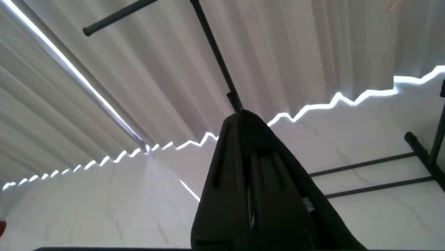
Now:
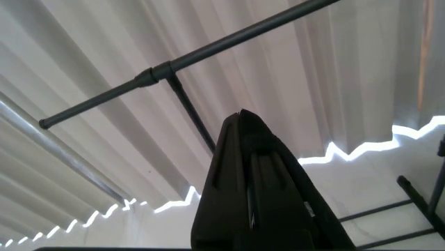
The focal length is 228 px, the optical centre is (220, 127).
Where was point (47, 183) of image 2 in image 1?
[85, 120]
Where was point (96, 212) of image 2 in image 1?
[124, 151]
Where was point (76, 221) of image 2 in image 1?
[108, 157]
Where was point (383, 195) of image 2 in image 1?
[383, 140]
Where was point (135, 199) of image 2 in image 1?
[157, 144]
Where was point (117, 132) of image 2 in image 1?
[144, 70]
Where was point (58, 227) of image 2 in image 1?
[93, 161]
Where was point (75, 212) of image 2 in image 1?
[108, 149]
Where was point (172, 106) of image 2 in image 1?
[192, 47]
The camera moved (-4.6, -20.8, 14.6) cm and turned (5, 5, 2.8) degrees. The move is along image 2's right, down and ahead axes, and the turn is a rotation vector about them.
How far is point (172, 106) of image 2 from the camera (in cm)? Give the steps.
In image 1: (192, 47)
Lens distortion: small
Without the rotation = (192, 47) rotated by (-5, -5, -2.8) degrees = (169, 70)
Parallax in y = 70 − 106 = -36 px
Pixels from centre = 70 − 127 = -57 px
Depth = (focal length × move down − pixels from centre × move ahead) / parallax = (228 × (-20.8) − (-57) × 14.6) / (-36) = (-4742.4 − (-832.2)) / (-36) = -3910.2 / (-36) = 108.6 cm
